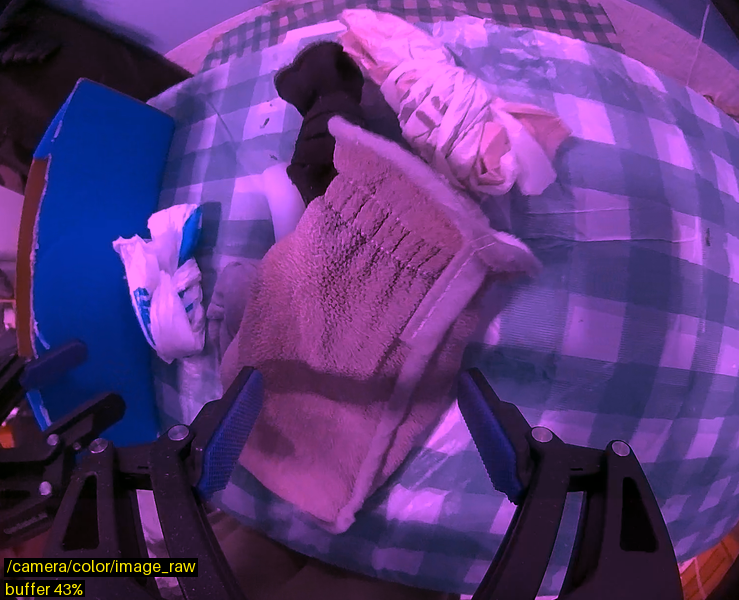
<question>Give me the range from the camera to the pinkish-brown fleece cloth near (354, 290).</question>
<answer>9.5 cm</answer>
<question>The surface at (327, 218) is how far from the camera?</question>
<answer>9.4 cm</answer>
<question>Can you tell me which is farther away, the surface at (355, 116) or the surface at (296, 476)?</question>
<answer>the surface at (296, 476)</answer>
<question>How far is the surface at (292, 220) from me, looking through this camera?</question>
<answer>15.4 cm</answer>
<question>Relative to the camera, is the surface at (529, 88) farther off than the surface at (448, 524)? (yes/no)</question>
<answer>no</answer>
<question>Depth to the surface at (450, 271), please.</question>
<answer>7.3 cm</answer>
